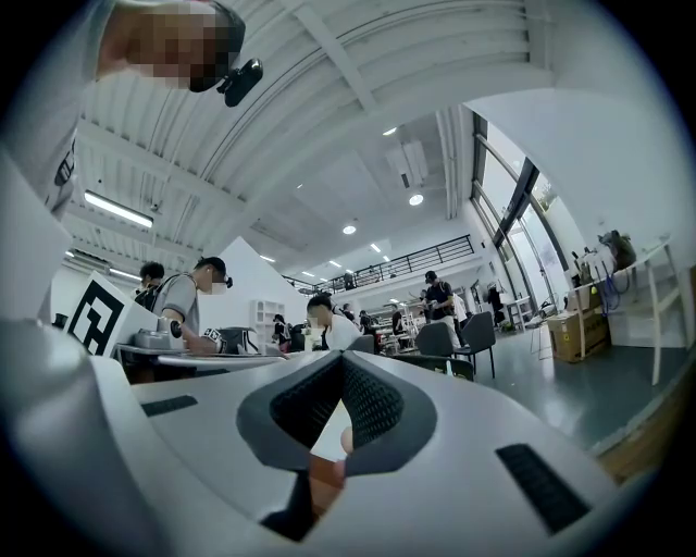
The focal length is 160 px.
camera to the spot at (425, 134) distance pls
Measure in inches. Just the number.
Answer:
133
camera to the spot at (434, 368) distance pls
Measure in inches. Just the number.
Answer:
29
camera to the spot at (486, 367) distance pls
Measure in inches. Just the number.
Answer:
66
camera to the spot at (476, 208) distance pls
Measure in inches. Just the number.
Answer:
174
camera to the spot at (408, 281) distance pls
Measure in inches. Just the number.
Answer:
238
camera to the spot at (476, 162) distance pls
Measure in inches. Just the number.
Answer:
126
